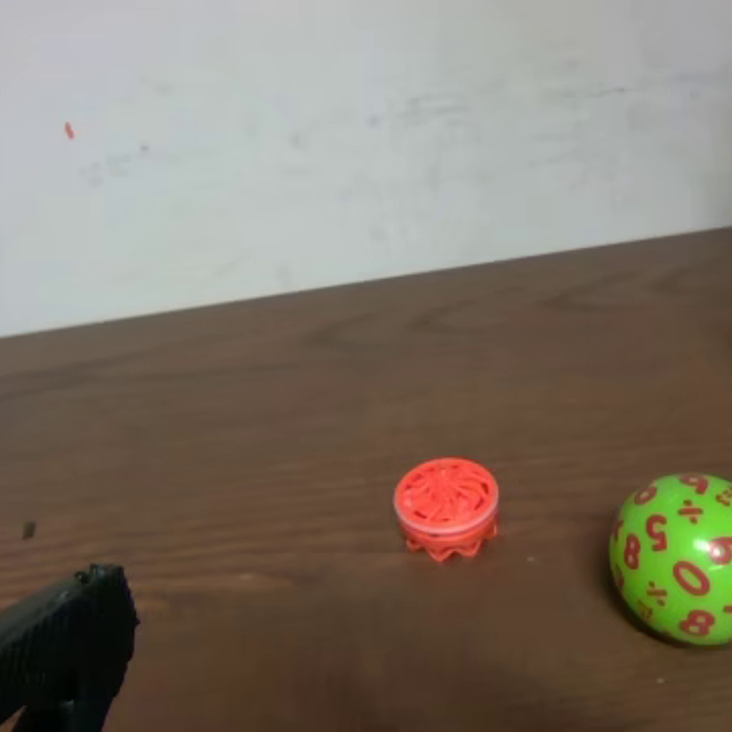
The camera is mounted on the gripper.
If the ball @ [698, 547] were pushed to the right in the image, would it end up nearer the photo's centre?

no

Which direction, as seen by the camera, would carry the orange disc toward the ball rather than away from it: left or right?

right

